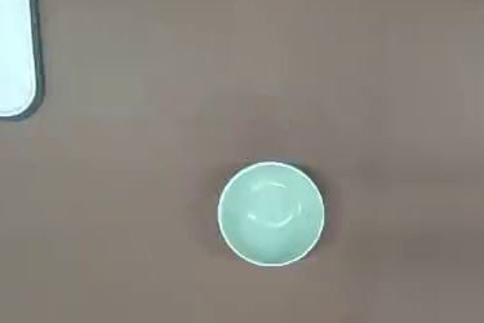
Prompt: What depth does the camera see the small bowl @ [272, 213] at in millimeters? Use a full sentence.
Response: In camera coordinates, the small bowl @ [272, 213] has a depth of 601 mm.

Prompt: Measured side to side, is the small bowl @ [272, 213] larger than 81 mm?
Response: Yes

